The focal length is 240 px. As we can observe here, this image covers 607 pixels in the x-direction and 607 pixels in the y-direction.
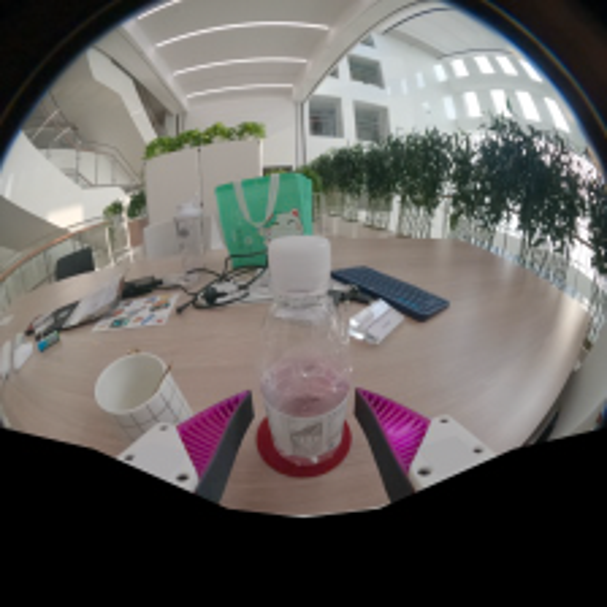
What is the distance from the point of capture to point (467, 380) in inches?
9.35

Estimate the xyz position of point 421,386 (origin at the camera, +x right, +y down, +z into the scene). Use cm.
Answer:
(13.8, 10.0, 24.4)

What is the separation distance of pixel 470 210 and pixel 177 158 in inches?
131.10

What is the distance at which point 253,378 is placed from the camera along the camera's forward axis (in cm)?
27.0

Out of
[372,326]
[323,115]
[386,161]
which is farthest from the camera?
[323,115]

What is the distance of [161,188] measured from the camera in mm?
2270

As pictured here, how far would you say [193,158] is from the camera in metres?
2.243

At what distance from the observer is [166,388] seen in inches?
6.11

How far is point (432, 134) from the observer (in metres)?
1.838

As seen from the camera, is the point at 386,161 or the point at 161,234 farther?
the point at 386,161

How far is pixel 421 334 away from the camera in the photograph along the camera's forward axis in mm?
342

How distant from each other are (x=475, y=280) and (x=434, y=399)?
534 mm

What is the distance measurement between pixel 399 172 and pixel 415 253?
2395mm

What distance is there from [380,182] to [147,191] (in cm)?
318.0

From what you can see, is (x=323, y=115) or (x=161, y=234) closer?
(x=161, y=234)

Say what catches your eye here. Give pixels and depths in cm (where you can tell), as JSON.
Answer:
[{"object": "clear plastic bottle", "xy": [304, 380]}, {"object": "white cup", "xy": [136, 391], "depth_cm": 18.1}, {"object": "round table", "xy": [489, 326], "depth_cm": 34.6}, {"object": "white container", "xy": [299, 269]}, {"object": "green bag", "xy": [266, 215], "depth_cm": 58.6}, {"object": "dark keyboard", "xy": [399, 291], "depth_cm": 45.0}]

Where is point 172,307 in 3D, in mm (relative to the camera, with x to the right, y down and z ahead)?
(-283, 11, 449)

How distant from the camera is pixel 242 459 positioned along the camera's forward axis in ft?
0.557
